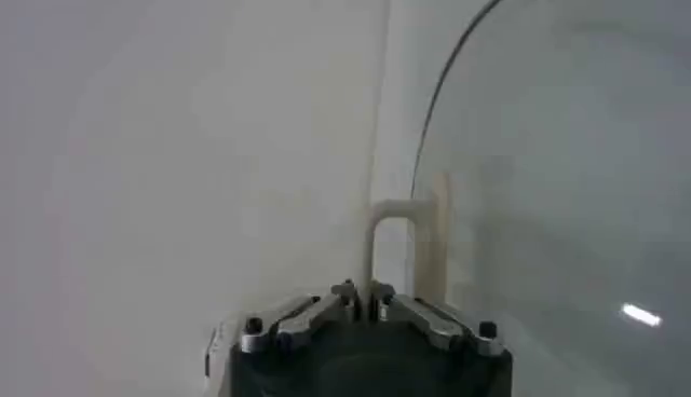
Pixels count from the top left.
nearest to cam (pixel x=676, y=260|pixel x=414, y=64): Pixel x=676, y=260.
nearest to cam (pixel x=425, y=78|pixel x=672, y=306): Pixel x=672, y=306.
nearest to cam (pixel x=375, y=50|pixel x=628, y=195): Pixel x=628, y=195.
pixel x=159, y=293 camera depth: 53.4 centimeters.
